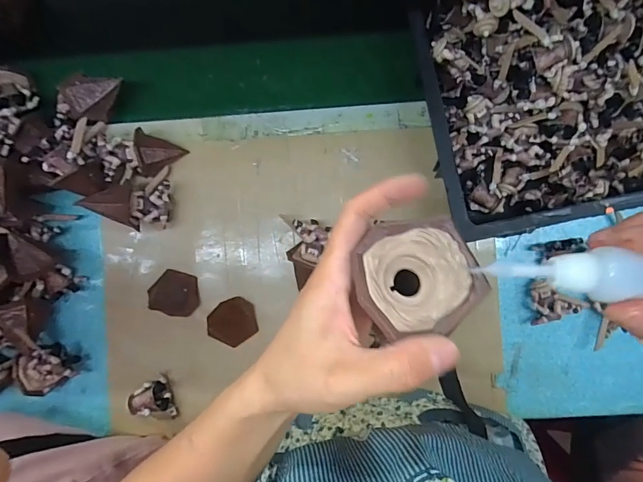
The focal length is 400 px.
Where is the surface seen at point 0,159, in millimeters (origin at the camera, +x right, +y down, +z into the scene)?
(-388, -100, 518)

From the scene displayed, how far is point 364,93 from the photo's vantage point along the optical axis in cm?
57.6

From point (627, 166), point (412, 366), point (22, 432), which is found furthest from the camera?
point (22, 432)

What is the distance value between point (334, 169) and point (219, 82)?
218mm

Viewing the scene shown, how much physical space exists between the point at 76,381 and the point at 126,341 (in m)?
0.10

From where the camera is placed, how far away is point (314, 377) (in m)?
0.19

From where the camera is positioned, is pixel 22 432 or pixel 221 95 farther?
pixel 221 95

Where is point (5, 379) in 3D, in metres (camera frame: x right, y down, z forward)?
(-0.424, 0.187, 0.574)

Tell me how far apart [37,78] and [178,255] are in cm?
33.1

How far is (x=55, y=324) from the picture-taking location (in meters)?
0.60

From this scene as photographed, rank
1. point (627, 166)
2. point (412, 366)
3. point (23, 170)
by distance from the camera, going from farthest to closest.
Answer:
1. point (23, 170)
2. point (627, 166)
3. point (412, 366)

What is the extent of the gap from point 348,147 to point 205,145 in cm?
20.3

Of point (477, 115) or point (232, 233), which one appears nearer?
point (477, 115)

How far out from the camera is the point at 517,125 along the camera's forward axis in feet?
1.58

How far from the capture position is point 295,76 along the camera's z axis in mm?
587

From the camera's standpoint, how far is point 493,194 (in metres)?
0.50

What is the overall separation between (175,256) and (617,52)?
616mm

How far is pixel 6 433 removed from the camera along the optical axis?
47.6 centimetres

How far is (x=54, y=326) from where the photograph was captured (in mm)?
595

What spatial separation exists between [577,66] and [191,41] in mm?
500

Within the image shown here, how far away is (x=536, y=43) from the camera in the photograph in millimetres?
420

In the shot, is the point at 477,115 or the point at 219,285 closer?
the point at 477,115

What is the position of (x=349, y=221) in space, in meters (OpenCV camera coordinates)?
(0.015, -0.010, 0.213)
